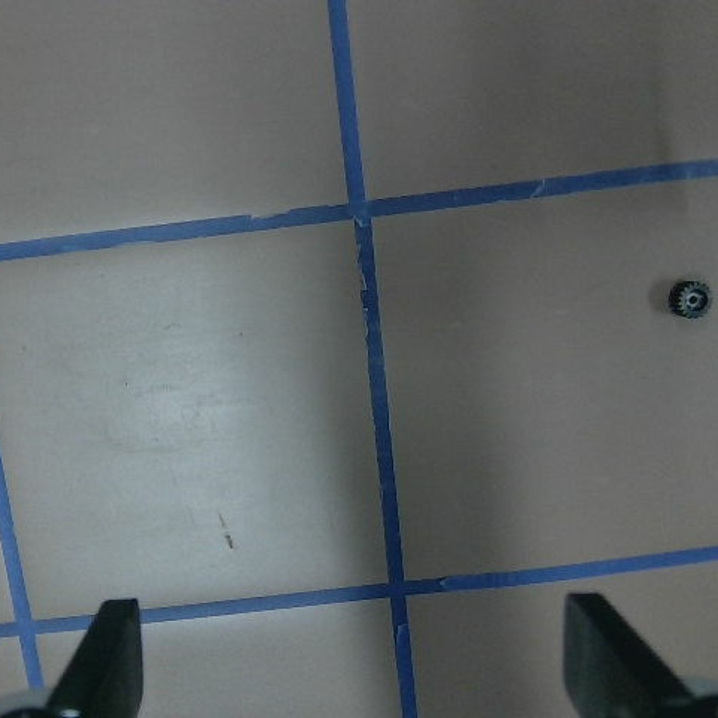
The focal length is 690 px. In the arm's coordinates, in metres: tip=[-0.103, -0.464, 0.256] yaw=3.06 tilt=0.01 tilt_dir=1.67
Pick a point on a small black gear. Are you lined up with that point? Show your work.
Small black gear: pixel (690, 298)
Spot straight below the gripper: (316, 401)
Error right in the image ~ 0.220 m
Error up in the image ~ 0.058 m
Image right, in the arm's axes = (cos(yaw), sin(yaw)) = (cos(3.06), sin(3.06)) = (-0.997, 0.082)
Image up, in the arm's axes = (-sin(yaw), cos(yaw)) = (-0.082, -0.997)
Move = error right * image right + error up * image up = 0.220 * (-0.997, 0.082) + 0.058 * (-0.082, -0.997) = (-0.224, -0.040) m
Target = tip + move = (-0.103, -0.464) + (-0.224, -0.040) = (-0.327, -0.504) m
Length of the move = sqrt((-0.224)**2 + (-0.040)**2) = 0.228 m
Lined up (within 0.02 m)? 0.228 >= 0.02, so no
